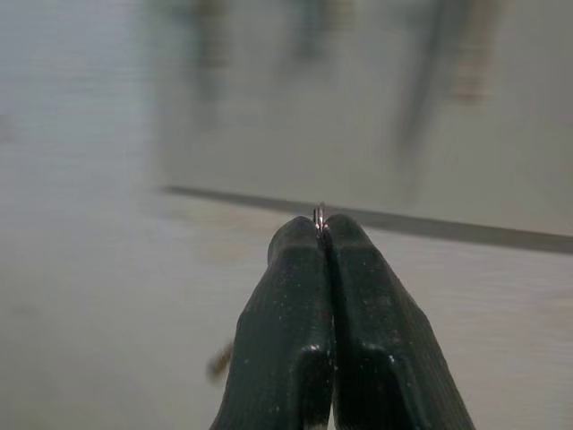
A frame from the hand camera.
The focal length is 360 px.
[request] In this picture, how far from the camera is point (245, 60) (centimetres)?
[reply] 22.2 cm.
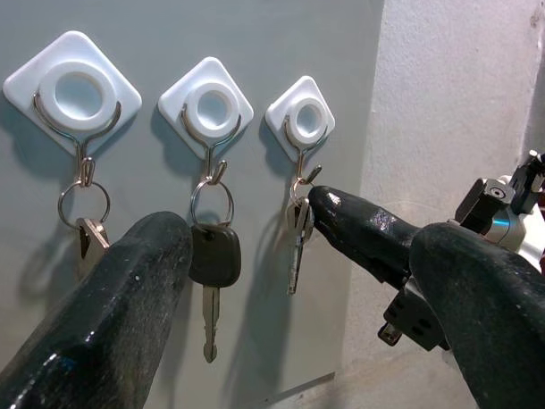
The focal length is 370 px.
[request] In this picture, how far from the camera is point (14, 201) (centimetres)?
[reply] 15.0 cm.
